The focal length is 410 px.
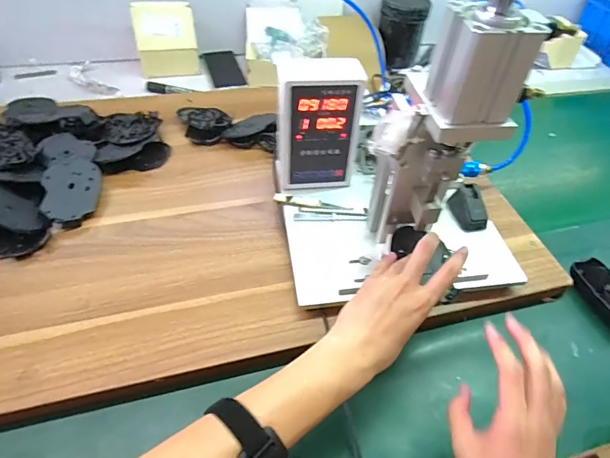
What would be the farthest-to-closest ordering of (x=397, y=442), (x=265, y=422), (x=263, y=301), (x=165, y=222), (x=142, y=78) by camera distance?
(x=142, y=78) → (x=165, y=222) → (x=263, y=301) → (x=397, y=442) → (x=265, y=422)

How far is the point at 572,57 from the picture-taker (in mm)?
1046

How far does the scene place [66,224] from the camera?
23.37 inches

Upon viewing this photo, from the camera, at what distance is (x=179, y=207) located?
0.662m

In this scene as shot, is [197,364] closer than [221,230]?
Yes

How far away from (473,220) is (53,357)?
55.1 centimetres

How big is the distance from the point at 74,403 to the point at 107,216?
270mm

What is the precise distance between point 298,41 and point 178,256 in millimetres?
585

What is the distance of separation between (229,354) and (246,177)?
32.7 centimetres

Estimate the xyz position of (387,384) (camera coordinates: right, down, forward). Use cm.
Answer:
(9.9, 18.6, 49.4)

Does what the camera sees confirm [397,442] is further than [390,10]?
No

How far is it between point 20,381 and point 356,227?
1.403 ft

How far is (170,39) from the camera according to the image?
89.0 cm

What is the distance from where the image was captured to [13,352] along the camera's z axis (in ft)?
1.538

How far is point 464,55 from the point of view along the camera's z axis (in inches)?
12.38

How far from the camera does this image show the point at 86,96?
2.866 feet

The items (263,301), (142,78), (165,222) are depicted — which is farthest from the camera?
(142,78)

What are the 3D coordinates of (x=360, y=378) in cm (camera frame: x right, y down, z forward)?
(5.0, 13.5, 37.2)

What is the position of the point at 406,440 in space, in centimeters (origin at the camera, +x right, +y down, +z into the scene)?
(11.3, 23.3, 45.6)

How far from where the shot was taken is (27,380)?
0.450 metres

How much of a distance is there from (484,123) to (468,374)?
1.003ft

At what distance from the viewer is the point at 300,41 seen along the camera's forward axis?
91.0cm

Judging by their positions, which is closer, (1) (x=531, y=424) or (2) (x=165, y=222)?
(1) (x=531, y=424)
